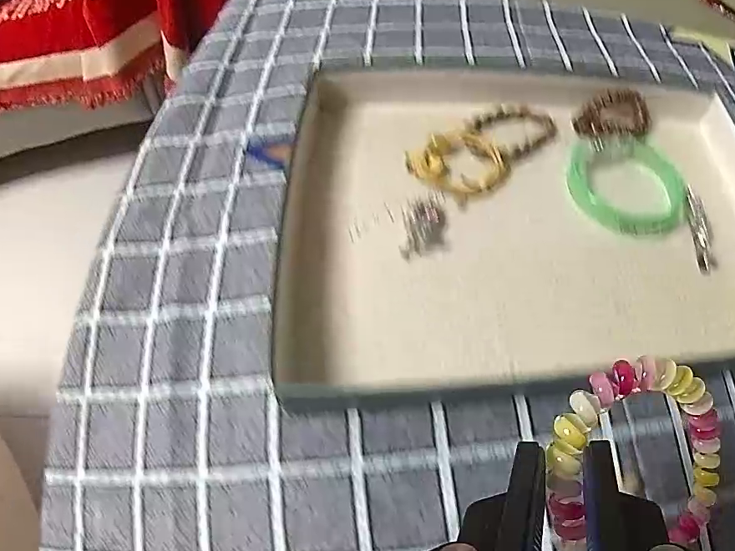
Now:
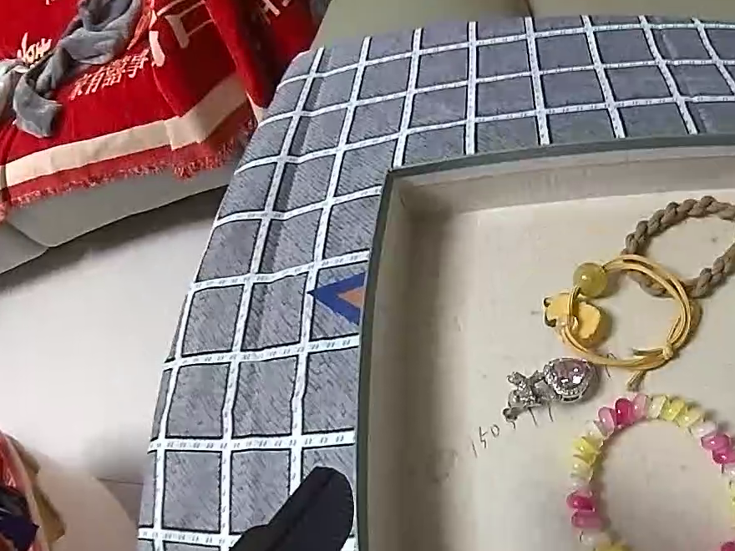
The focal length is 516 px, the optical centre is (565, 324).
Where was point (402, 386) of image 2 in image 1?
[306, 199]
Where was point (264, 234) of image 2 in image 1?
[207, 111]
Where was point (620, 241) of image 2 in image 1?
[460, 124]
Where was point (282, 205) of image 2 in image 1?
[221, 95]
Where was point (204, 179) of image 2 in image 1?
[105, 113]
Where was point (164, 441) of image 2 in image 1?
[111, 246]
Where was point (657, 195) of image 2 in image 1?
[492, 104]
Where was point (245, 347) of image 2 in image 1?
[187, 180]
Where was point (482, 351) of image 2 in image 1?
[362, 181]
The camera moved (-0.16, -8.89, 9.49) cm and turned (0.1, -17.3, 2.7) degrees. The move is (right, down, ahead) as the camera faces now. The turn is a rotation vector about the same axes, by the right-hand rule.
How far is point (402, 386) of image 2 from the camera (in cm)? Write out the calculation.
In image 1: (306, 199)
Lens distortion: too large to triangulate
Depth by eye ≈ 19.4 cm
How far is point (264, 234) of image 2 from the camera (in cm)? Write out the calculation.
In image 1: (207, 111)
Lens distortion: too large to triangulate
Depth by eye ≈ 24.2 cm
